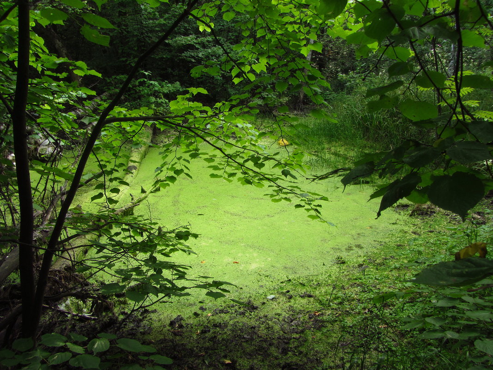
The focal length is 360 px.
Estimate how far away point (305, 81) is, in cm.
97.9
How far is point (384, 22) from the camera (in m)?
0.60
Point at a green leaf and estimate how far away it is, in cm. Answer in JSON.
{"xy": [456, 192], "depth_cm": 55.1}
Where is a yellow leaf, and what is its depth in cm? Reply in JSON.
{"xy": [472, 251], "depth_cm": 88.0}
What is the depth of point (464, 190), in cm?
55.0
